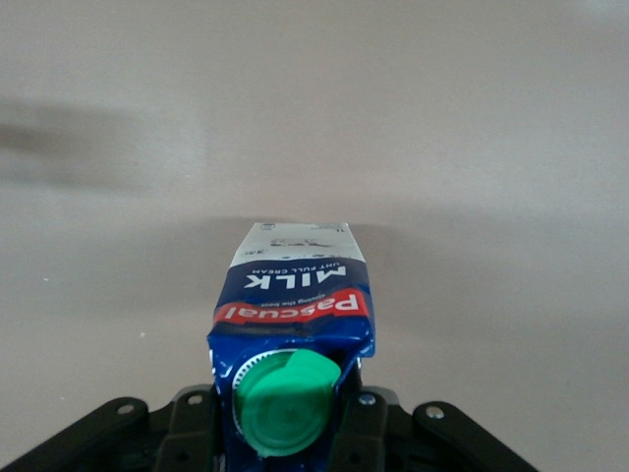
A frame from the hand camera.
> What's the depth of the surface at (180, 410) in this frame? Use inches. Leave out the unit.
4.3
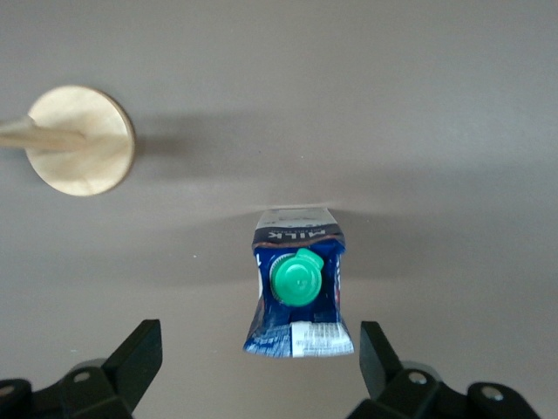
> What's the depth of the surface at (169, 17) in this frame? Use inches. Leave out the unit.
14.4
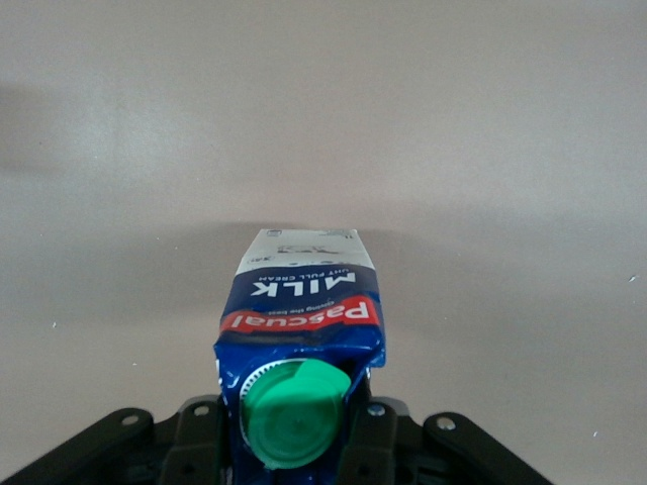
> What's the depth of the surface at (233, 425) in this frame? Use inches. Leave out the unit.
4.8
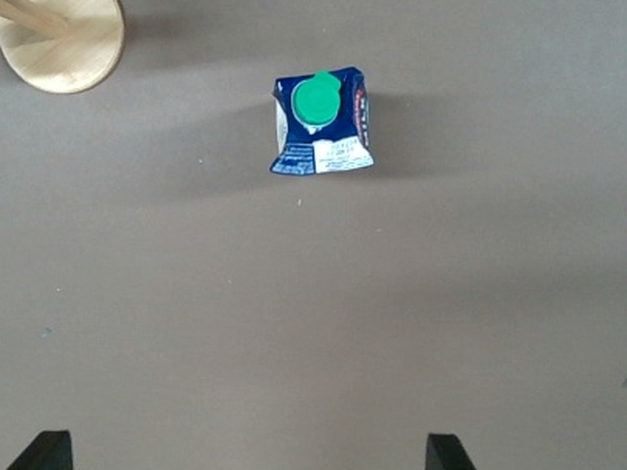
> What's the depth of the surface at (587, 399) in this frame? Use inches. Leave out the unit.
25.2
